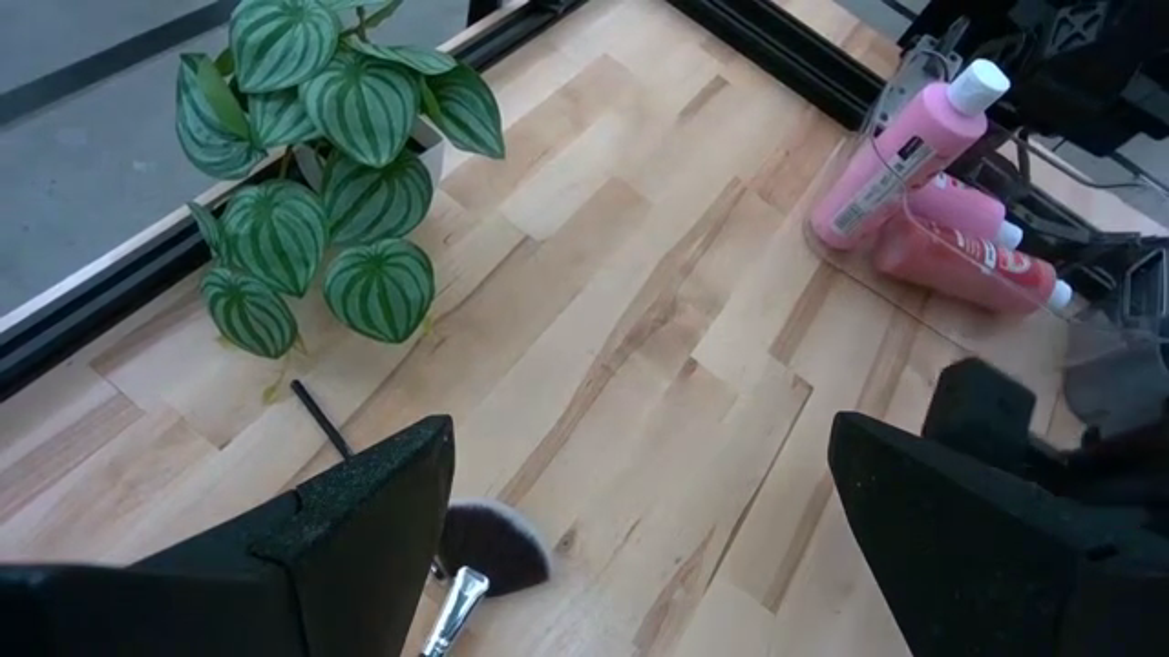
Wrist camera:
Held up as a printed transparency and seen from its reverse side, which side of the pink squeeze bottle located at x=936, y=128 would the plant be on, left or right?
right
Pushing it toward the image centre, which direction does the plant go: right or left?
right
